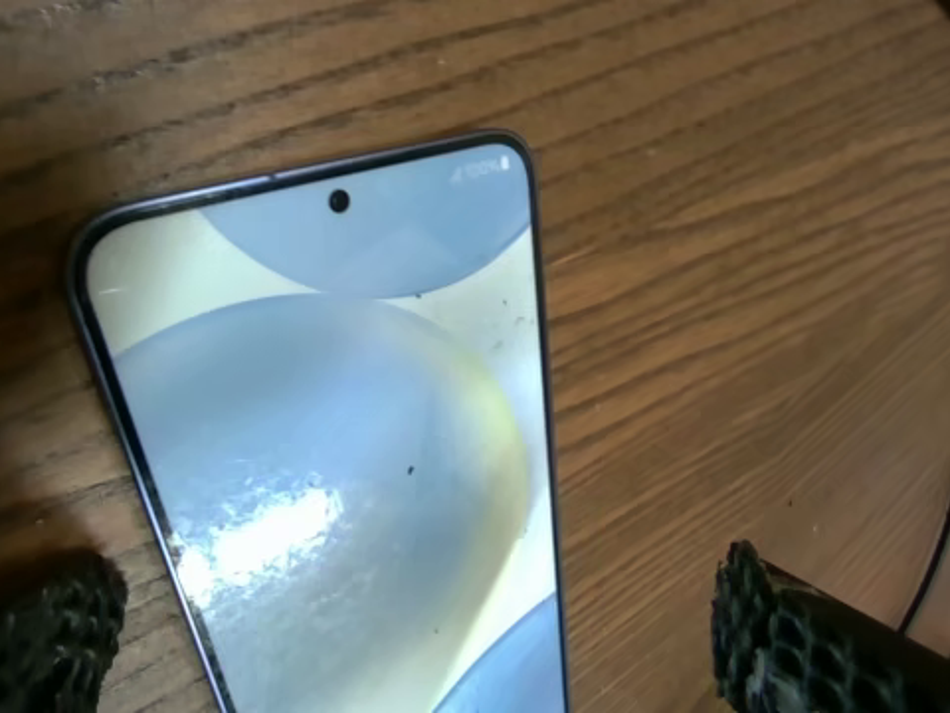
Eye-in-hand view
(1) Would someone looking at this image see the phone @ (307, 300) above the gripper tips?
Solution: Yes.
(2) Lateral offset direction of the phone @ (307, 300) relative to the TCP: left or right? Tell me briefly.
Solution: Left for the phone.
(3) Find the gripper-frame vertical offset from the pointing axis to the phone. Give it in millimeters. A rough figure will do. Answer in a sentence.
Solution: Moving 34 millimeters up aligns it.
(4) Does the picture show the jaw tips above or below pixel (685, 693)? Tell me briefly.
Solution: The jaw tips appear above pixel (685, 693) in the picture.
